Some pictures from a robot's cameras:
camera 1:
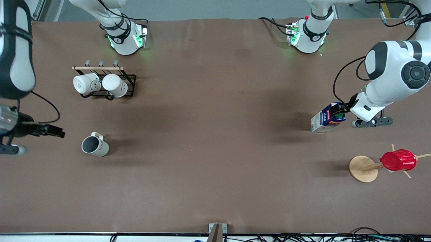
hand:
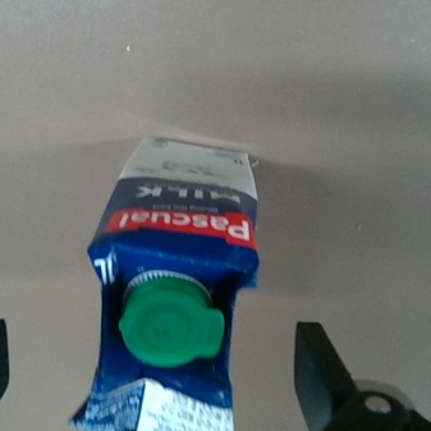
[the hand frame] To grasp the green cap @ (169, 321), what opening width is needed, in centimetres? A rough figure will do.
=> 4 cm
